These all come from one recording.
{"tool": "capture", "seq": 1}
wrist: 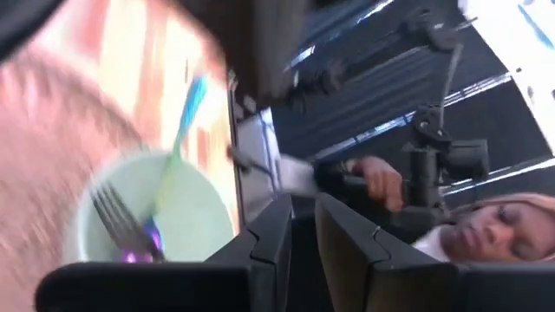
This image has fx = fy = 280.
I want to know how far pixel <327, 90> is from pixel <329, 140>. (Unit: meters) 1.57m.
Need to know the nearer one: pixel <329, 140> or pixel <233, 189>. Pixel <233, 189>.
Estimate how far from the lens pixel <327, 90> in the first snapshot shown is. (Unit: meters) 0.76m.
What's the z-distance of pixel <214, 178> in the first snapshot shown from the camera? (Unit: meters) 0.42m.
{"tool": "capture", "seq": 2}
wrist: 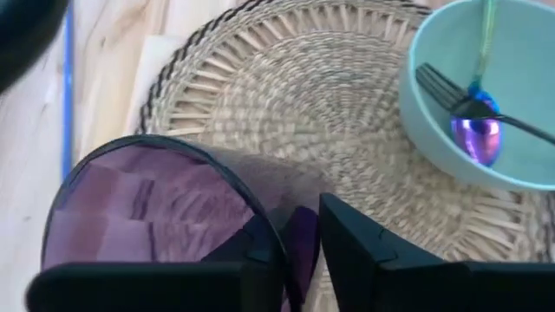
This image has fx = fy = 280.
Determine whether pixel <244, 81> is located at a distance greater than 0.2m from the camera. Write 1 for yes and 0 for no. 1
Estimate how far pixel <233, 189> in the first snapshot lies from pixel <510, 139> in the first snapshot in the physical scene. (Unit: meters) 1.75m.
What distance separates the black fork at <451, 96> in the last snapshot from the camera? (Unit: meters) 0.23m.
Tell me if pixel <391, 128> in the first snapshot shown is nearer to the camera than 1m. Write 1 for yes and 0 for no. 0
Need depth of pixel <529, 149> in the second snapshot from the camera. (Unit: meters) 0.21m.
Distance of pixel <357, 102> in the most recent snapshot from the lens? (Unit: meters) 0.27m.
